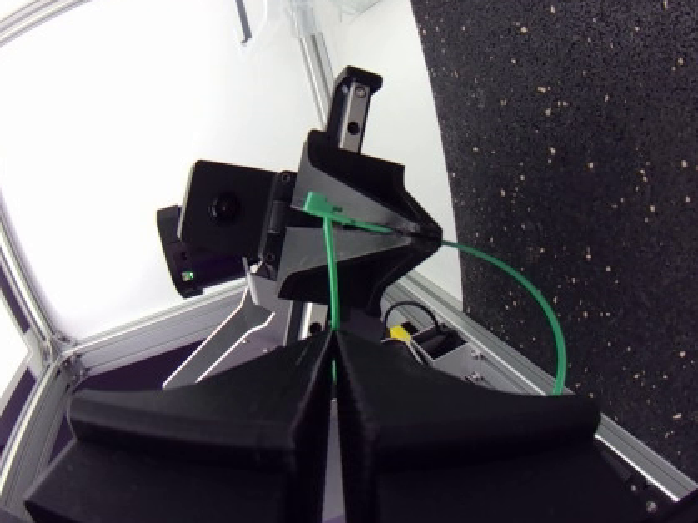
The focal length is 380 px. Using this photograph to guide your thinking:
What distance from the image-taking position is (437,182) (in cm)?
48.7

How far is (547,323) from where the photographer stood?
1.139 feet

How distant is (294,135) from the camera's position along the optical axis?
73.2 cm

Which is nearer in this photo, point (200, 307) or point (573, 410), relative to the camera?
point (573, 410)

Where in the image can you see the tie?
(332, 273)

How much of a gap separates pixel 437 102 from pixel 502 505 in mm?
414

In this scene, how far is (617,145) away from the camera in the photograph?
0.20m

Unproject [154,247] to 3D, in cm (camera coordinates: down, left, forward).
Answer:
(-2.5, 39.7, 70.2)

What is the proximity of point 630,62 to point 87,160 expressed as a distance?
32.18 inches

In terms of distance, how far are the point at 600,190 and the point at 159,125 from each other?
71.0cm

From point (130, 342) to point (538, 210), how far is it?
30.95 inches

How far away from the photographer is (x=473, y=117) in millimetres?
341

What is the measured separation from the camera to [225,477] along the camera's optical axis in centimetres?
4.1

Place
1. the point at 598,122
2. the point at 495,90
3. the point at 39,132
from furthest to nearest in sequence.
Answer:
the point at 39,132 → the point at 495,90 → the point at 598,122

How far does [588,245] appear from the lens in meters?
0.26

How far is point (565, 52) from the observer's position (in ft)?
0.69

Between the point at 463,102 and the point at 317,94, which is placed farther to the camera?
the point at 317,94

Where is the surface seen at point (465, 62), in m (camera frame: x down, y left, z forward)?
(-0.190, -0.114, 0.316)
